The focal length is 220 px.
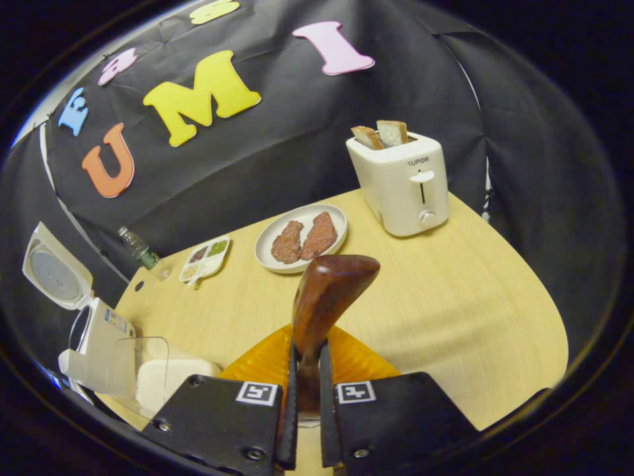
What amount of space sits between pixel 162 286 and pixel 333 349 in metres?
0.625

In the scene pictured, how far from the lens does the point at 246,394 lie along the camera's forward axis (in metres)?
0.055

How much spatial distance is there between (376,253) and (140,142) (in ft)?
2.794

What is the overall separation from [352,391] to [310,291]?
0.166 ft

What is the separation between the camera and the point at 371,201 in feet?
1.282

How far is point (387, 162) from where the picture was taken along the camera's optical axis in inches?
9.94

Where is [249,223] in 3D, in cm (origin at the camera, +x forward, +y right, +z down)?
(71.1, -23.2, -6.0)

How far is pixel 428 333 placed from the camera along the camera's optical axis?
19.7cm

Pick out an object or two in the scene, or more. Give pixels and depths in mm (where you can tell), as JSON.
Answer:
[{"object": "wooden table", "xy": [472, 311], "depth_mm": 191}, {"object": "small divided dish", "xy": [205, 258], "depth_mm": 513}, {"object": "cooker", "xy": [93, 337]}, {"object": "green bottle", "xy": [140, 250], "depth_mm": 462}, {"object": "white toaster", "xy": [404, 178], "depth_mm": 261}]

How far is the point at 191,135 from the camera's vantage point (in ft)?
1.711

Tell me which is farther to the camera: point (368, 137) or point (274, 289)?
point (274, 289)

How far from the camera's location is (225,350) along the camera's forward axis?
0.270 meters

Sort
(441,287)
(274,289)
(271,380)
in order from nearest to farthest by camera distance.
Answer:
1. (271,380)
2. (441,287)
3. (274,289)

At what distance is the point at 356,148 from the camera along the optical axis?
329 mm

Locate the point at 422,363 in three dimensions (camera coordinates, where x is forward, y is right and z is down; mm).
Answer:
(170, 118, 153)

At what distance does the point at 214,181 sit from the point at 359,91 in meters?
0.562

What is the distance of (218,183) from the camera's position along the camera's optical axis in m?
0.620

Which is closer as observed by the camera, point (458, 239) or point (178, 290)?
point (458, 239)
